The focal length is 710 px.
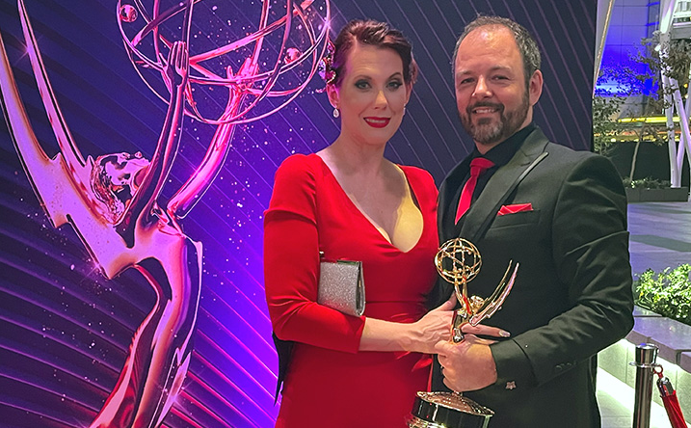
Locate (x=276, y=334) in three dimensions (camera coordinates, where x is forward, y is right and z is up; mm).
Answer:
(1987, -195, -337)

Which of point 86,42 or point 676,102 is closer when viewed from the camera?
point 86,42

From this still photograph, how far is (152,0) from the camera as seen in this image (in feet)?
9.52

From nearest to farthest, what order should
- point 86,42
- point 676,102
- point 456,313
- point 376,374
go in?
point 456,313 → point 376,374 → point 86,42 → point 676,102

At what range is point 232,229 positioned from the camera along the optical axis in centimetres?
302

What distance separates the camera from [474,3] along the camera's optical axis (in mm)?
2925

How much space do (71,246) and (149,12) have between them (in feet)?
3.38

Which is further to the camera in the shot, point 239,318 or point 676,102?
point 676,102

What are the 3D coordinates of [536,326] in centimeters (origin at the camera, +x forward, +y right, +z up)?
(158, 43, -25)

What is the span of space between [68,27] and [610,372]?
4542mm

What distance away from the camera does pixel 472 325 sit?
1449mm

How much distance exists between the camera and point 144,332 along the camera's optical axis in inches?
120

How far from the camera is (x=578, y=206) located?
149cm

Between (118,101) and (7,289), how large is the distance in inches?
36.3

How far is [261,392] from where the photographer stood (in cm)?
309

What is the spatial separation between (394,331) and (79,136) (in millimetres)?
1735

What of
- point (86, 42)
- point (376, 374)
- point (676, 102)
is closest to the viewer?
point (376, 374)

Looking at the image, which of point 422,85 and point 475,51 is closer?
point 475,51

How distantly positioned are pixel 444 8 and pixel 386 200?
1157mm

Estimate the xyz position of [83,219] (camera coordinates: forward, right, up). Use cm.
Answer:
(298, -110, -2)

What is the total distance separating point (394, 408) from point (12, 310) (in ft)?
5.96

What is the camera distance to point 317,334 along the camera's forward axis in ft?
6.25

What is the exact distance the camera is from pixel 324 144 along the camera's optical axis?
301 centimetres
